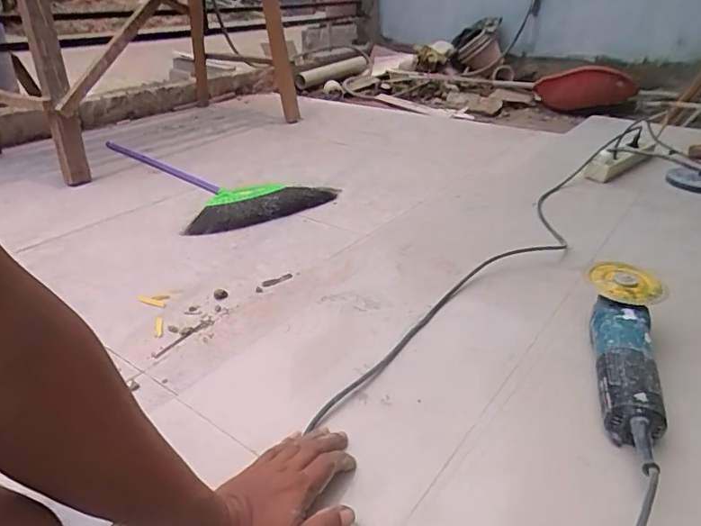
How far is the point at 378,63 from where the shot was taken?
8.445 ft

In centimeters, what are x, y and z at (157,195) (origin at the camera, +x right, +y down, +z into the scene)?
(-53.3, -18.5, 140.3)

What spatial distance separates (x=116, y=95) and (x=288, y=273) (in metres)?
1.39

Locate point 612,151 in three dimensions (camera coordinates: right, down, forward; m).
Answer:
(0.633, -0.269, 1.232)

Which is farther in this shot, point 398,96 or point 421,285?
point 398,96

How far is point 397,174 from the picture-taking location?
4.841 ft

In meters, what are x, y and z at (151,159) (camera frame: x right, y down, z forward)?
(-0.609, -0.316, 1.560)

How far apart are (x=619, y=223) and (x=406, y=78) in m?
1.68

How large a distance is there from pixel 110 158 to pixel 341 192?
810 millimetres

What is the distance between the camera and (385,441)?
549 millimetres

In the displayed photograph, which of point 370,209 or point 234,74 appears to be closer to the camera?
point 370,209

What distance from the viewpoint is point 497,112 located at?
2.39 m

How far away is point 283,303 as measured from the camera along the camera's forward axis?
934mm

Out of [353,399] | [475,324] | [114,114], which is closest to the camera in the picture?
[353,399]

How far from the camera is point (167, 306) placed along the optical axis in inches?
36.14

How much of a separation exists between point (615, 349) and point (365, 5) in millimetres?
2250

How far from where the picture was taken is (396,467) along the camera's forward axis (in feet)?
1.70

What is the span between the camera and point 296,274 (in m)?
1.02

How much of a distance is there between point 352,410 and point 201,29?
183.1 centimetres

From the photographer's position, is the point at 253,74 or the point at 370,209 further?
the point at 253,74

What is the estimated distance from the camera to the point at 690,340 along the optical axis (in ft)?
2.27

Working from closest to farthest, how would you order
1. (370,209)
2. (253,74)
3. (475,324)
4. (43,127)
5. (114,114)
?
(475,324), (370,209), (43,127), (114,114), (253,74)

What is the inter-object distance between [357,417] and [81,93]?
1.24 meters
